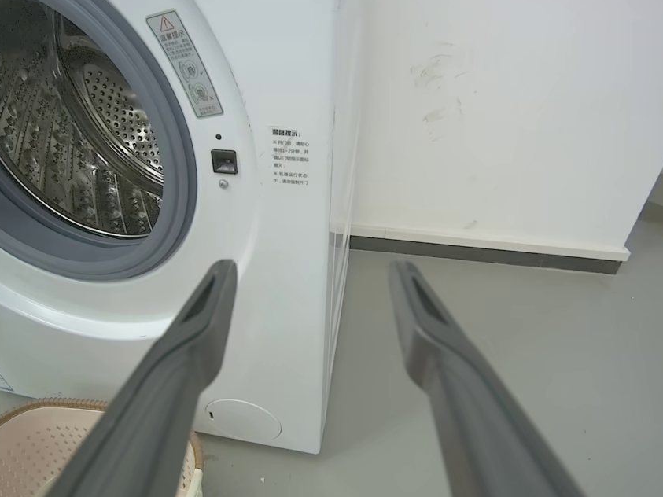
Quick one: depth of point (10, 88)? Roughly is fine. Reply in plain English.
Approximately 22 inches.
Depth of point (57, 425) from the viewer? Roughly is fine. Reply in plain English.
Maybe 20 inches.
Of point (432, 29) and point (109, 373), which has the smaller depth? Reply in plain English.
Point (109, 373) sits closer.
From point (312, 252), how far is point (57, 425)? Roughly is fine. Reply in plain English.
18 inches or so.
